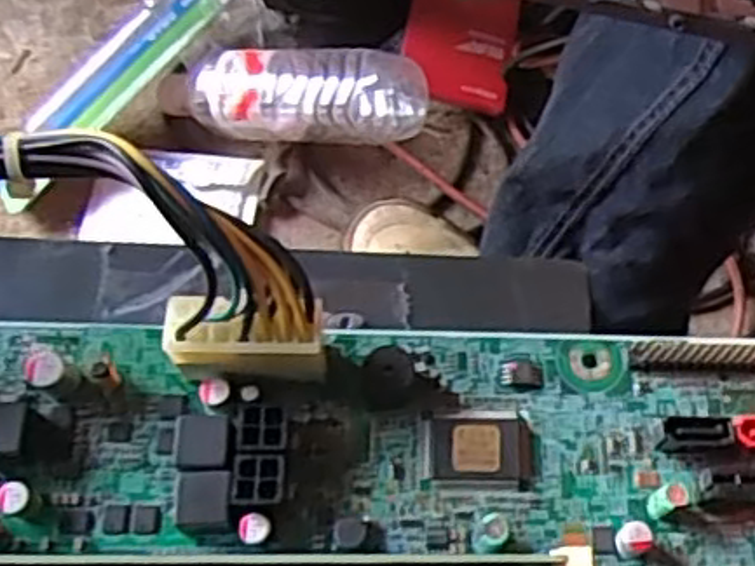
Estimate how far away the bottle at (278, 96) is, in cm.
76.1
